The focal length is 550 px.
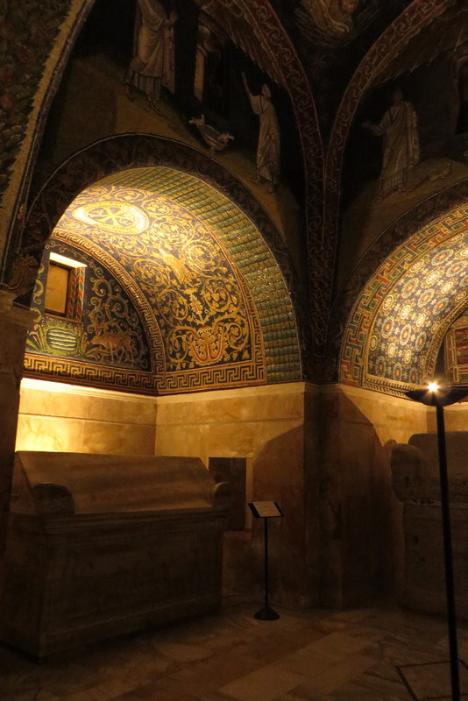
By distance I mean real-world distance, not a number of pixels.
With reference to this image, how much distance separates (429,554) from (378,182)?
432 centimetres

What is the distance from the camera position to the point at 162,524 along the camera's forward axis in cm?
511

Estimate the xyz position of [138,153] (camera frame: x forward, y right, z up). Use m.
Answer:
(5.00, -0.87, 1.79)

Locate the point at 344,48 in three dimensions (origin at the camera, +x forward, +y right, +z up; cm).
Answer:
(661, 133, 362)

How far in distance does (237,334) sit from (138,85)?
312 centimetres

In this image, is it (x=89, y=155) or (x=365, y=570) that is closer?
(x=89, y=155)

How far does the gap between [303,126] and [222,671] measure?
5.81 m

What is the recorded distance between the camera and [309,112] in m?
6.67

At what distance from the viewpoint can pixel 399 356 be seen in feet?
24.8

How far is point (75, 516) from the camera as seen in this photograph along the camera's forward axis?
4.42 meters

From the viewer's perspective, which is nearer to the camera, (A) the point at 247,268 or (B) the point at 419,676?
(B) the point at 419,676

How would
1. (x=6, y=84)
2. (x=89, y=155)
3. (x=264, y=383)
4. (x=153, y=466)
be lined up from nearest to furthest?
(x=6, y=84) < (x=89, y=155) < (x=153, y=466) < (x=264, y=383)

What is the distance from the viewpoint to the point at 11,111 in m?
3.91

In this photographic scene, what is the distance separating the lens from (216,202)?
19.6 feet

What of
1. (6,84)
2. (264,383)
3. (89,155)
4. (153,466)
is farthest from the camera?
(264,383)

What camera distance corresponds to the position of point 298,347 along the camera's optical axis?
657cm

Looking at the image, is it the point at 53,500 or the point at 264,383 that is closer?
the point at 53,500

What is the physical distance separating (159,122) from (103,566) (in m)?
4.06

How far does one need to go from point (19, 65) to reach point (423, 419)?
6.69 m

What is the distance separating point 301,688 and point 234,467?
10.1 feet

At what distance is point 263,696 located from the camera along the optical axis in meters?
3.84

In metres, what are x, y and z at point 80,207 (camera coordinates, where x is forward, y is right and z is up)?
(6.13, -1.71, 1.59)

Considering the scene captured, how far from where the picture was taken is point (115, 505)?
15.8 feet
